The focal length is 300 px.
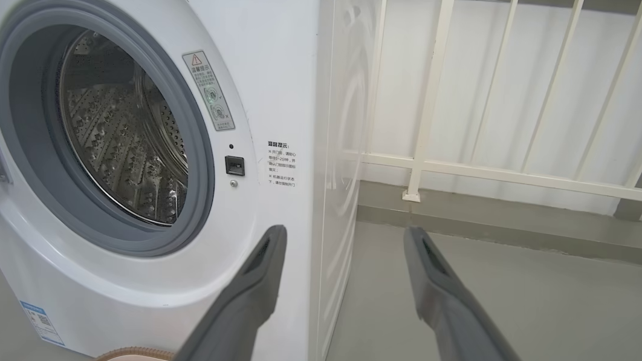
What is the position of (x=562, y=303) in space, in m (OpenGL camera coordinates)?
(0.653, -0.335, -0.751)

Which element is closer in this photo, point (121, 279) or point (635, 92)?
point (121, 279)

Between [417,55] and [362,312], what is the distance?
2.748 feet

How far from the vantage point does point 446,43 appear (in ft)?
3.005

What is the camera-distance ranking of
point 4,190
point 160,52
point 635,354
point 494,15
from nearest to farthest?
point 160,52, point 4,190, point 635,354, point 494,15

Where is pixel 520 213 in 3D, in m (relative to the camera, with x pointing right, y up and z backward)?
(0.766, -0.129, -1.100)

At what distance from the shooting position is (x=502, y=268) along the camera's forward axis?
0.896m

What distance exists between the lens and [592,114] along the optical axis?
98.7 cm

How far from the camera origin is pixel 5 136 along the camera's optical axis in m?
0.402

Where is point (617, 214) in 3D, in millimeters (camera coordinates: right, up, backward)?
(1184, -135, -1095)

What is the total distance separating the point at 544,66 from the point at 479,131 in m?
0.291

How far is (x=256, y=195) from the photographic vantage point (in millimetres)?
339

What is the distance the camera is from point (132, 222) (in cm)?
50.0

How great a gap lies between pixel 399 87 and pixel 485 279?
690 mm

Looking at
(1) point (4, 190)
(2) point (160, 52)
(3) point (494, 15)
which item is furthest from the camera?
(3) point (494, 15)

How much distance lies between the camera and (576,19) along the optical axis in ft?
2.683

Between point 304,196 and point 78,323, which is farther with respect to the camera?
point 78,323

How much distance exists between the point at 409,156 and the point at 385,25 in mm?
462

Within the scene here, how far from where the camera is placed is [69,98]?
477mm

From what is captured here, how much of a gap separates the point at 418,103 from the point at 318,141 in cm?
87.3

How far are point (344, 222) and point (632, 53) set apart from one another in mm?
1123

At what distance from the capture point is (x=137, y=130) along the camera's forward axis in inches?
26.57

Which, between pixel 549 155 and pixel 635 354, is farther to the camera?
pixel 549 155
